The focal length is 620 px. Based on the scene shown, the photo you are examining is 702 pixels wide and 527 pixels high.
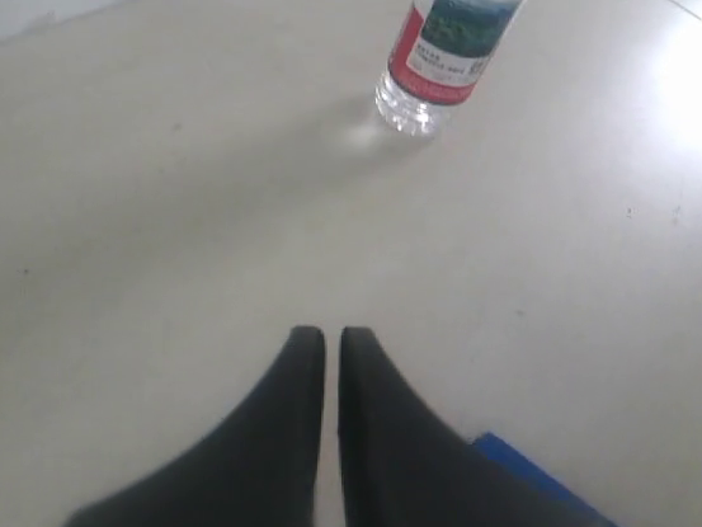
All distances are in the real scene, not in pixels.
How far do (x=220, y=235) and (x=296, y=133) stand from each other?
10.2 centimetres

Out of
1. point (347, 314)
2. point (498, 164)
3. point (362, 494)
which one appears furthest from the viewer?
point (498, 164)

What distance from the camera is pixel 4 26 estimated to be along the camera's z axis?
0.395 m

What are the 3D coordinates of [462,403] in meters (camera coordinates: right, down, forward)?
(0.060, 0.074, 0.341)

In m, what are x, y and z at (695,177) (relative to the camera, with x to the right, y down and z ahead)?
(0.275, -0.069, 0.505)

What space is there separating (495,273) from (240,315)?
163mm

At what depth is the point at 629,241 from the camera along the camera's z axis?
0.443 meters

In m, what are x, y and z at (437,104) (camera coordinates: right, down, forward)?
(0.058, -0.107, 0.416)

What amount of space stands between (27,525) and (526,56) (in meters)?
0.493

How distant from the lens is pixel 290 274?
35.7 cm

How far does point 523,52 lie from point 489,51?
0.617ft

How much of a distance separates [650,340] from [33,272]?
1.181ft

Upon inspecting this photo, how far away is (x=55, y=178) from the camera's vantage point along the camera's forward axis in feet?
1.161

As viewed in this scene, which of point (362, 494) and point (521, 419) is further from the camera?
point (521, 419)

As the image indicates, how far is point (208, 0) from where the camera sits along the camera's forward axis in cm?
47.9

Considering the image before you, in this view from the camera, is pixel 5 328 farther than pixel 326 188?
No

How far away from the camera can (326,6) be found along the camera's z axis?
51.2 cm

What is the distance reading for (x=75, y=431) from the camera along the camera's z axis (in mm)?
284

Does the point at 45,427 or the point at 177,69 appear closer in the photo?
the point at 45,427

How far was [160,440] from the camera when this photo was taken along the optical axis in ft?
0.955

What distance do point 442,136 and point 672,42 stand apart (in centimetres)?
32.5

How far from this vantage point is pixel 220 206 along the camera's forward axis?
37.2 cm

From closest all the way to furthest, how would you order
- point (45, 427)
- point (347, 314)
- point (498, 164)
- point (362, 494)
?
point (362, 494)
point (45, 427)
point (347, 314)
point (498, 164)
